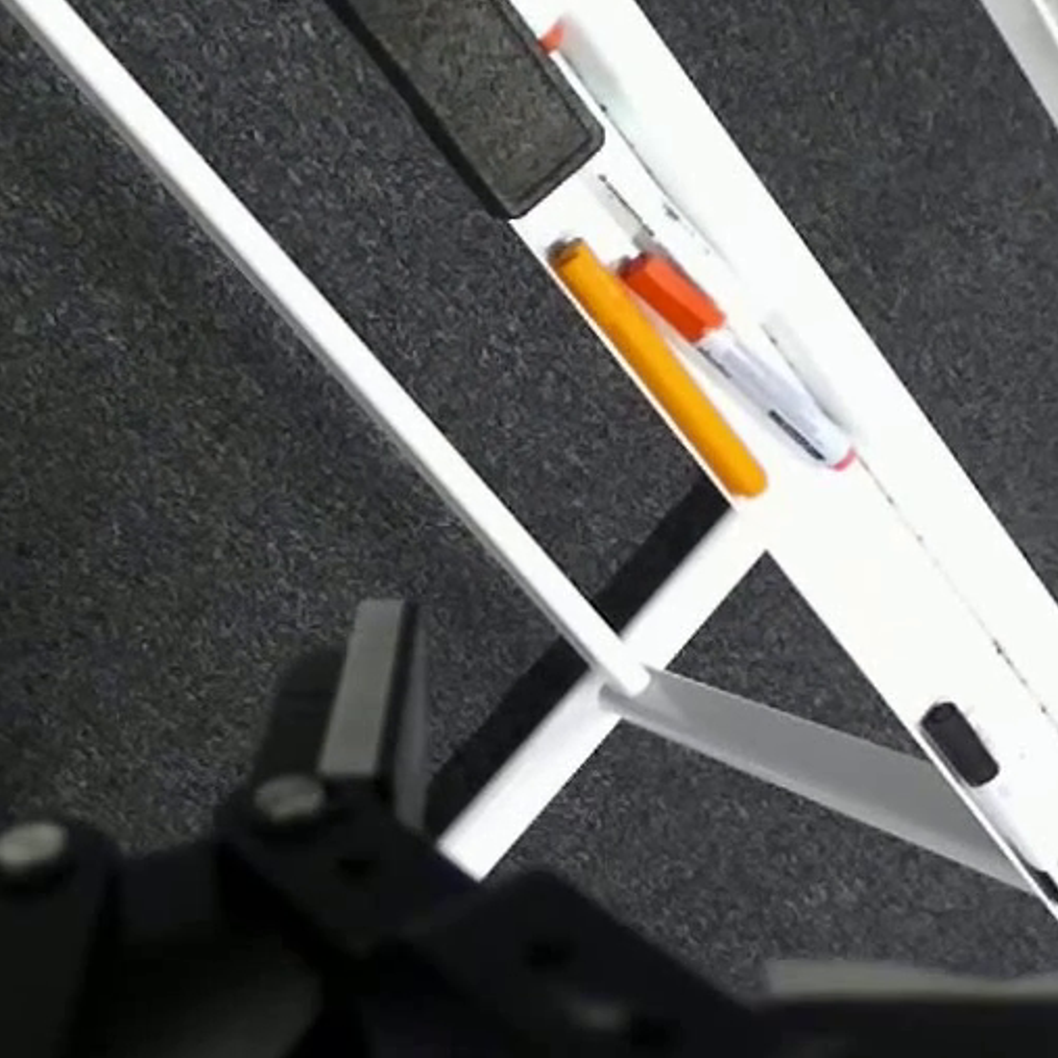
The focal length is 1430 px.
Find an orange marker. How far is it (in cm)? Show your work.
Location: (589, 280)
Endpoints: (560, 243), (757, 494)
Apparent span = √((757 − 560)² + (494 − 243)²) = 319 px
Real span ≈ 14.0 cm
Distance = focal length × real span / apparent span = 1430 × 14.0 / 319 = 62.8 cm
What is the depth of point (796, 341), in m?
0.618
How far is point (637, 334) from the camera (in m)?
0.589
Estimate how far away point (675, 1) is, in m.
1.503
